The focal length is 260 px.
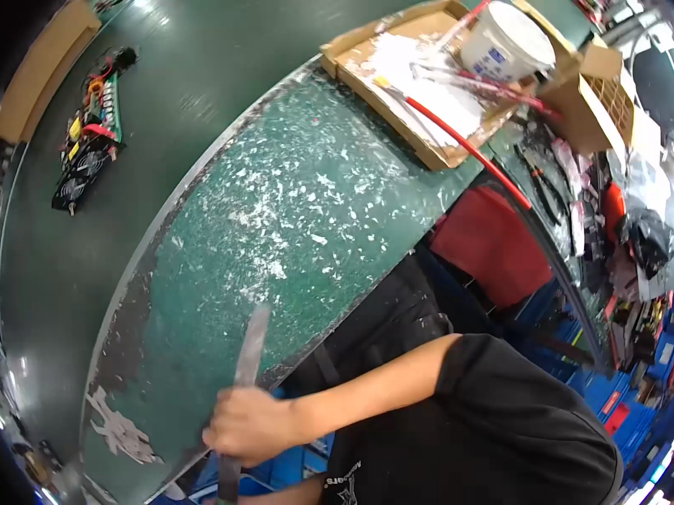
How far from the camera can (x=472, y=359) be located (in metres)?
0.24

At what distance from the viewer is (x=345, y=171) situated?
30.8 centimetres

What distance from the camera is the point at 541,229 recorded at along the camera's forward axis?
0.33 m

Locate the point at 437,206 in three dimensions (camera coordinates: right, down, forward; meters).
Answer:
(0.128, -0.060, 0.314)

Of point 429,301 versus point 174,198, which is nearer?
point 174,198

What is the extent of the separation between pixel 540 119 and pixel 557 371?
0.74m

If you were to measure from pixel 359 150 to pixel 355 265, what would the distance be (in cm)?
14.4

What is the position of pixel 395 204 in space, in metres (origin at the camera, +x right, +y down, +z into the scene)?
(0.072, -0.060, 0.313)

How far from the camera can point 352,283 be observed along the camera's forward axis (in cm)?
31.4

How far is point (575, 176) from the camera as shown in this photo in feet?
0.98

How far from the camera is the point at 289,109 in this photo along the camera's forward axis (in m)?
0.30

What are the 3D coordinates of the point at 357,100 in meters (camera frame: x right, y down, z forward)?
(0.023, -0.205, 0.304)

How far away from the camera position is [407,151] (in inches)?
12.15

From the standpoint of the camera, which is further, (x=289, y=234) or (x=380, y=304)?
(x=380, y=304)

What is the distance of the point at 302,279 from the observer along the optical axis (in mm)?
313

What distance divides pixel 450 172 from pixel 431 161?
3.1 centimetres

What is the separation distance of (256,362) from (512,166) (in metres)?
0.44

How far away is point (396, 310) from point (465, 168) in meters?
0.29

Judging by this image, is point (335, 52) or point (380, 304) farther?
point (380, 304)

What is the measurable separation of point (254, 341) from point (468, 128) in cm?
40.2

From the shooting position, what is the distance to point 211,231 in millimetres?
304
